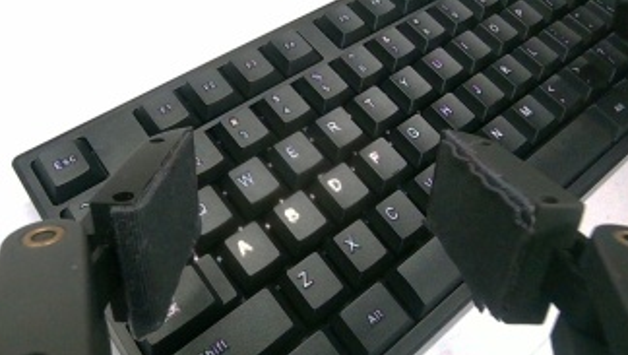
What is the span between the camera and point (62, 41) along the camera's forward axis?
7.14 inches

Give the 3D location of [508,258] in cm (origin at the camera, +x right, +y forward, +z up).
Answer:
(3.5, 7.7, -1.5)

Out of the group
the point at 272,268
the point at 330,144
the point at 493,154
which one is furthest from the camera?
the point at 330,144

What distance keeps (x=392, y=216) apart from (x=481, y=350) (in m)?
0.055

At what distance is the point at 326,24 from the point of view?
181mm

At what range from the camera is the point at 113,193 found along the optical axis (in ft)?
0.243

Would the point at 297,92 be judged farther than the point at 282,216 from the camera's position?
Yes

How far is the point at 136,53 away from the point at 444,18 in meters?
0.137

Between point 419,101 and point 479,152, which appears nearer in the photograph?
point 479,152

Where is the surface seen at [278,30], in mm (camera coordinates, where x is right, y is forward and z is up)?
(-15, 176, 61)

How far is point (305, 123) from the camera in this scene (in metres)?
0.157

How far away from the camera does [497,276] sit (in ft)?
0.262

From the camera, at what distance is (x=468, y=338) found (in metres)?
0.144

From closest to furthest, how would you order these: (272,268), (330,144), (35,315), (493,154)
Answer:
(35,315) < (493,154) < (272,268) < (330,144)

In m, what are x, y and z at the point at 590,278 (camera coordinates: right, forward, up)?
(0.042, 0.066, -0.016)

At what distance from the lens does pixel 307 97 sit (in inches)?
6.42

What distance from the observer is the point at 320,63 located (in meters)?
0.172

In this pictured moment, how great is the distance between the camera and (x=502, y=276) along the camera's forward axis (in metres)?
0.078

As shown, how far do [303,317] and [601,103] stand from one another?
0.498ft

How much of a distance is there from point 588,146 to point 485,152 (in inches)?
4.10

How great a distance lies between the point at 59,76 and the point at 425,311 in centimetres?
17.0

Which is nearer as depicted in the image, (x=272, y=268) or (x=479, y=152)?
(x=479, y=152)
